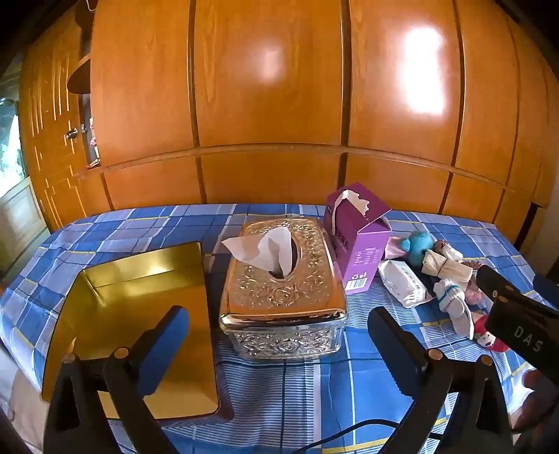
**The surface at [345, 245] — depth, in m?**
0.275 metres.

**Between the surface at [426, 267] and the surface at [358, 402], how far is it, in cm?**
26.5 centimetres.

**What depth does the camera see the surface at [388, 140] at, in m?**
0.473 metres.

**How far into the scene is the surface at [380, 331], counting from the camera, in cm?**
8.9 centimetres.

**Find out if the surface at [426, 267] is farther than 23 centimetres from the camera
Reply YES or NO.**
YES.

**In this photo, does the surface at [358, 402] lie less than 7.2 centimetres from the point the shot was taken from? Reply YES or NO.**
NO.

